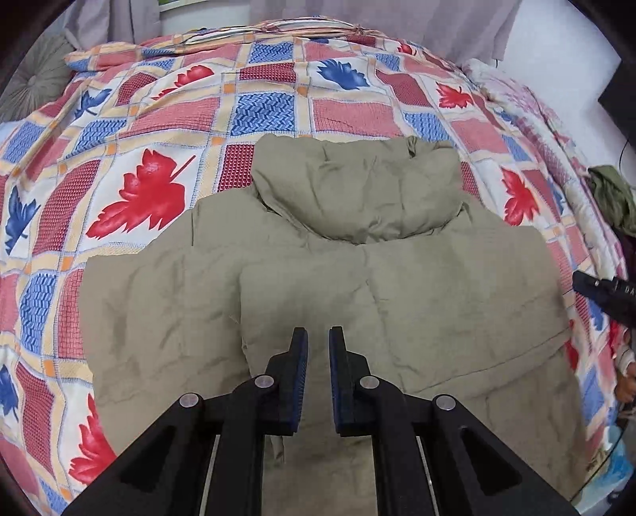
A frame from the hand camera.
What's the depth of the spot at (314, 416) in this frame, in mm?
approx. 148 mm

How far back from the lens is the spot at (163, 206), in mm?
approx. 234 mm

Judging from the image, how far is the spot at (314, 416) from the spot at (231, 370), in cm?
approx. 6.5 cm

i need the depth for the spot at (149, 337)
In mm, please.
approx. 142 mm

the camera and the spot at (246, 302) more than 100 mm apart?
yes

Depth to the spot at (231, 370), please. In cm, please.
approx. 15.0 cm

